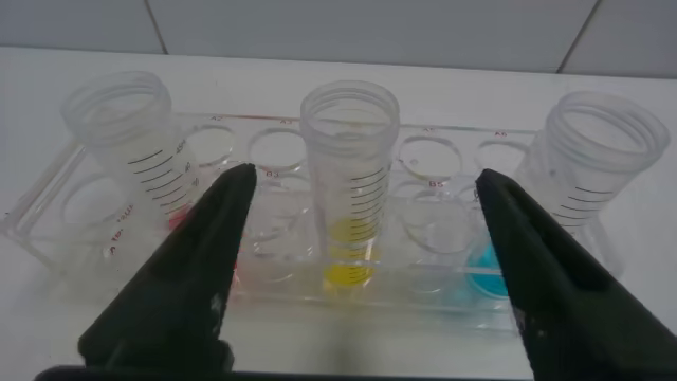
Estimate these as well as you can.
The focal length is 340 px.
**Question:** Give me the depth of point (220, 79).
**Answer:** 0.331 metres

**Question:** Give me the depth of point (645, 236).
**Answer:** 0.220 metres

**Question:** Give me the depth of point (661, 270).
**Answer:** 0.204 metres

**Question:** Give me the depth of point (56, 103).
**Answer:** 0.314 metres

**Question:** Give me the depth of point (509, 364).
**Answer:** 0.171 metres

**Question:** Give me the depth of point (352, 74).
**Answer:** 0.336 metres

